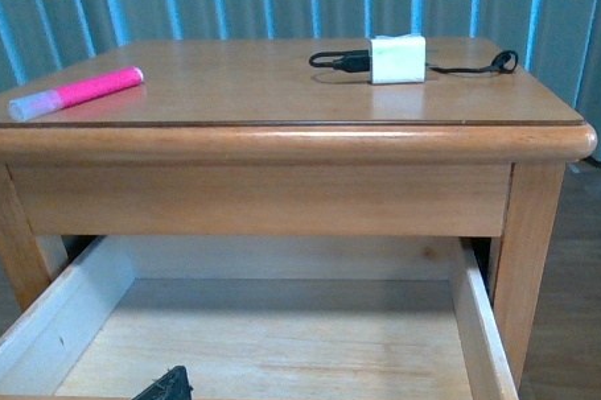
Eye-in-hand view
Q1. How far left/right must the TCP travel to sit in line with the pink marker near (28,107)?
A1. The off-center distance of the pink marker from the gripper centerline is 9.5 inches to the left.

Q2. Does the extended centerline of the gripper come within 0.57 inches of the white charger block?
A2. no

